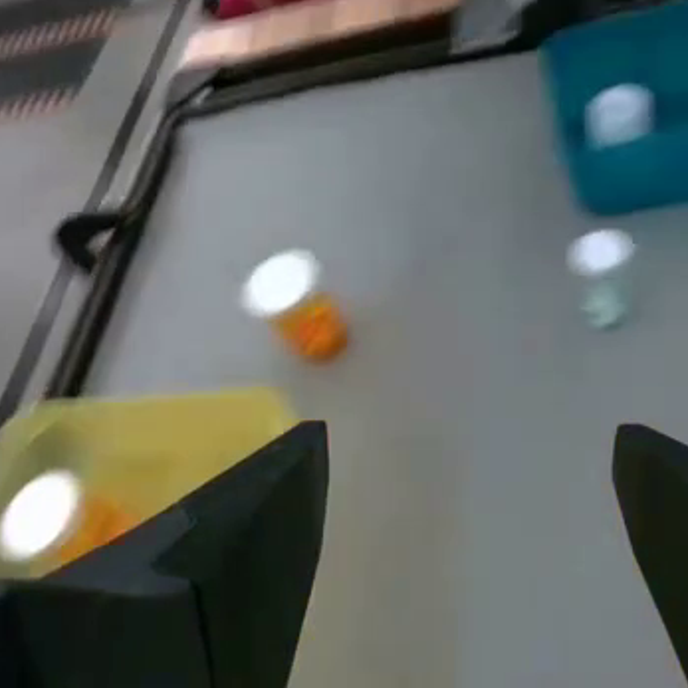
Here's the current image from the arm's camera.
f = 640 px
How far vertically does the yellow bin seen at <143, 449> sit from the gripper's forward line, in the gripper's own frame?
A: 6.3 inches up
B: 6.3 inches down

B: 6.3 inches down

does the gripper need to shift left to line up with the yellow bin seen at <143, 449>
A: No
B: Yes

B: Yes

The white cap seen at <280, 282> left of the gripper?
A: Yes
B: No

A: Yes

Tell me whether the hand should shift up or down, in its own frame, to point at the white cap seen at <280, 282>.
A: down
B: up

A: down

